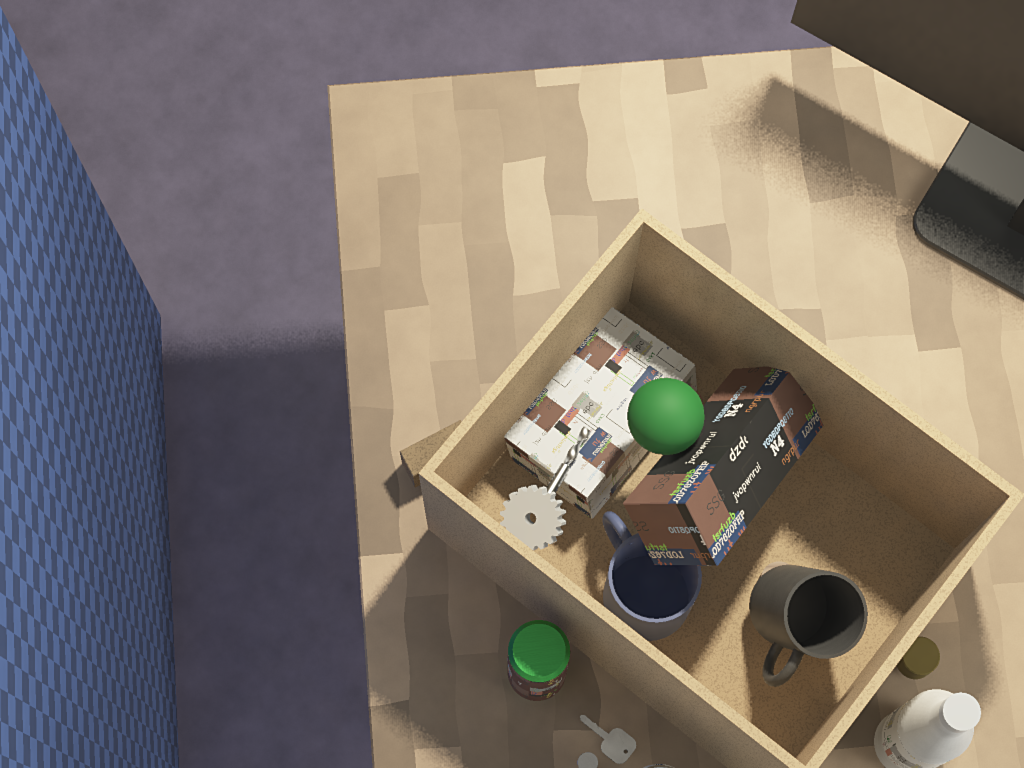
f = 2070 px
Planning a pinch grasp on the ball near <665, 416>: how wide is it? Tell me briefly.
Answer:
0.2 feet, roughly.
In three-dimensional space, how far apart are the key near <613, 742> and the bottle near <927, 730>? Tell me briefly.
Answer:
Straight line: 1.0 feet.
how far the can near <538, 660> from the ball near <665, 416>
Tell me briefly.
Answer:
Around 0.8 feet.
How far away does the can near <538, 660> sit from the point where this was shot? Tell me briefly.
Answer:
5.7 feet.
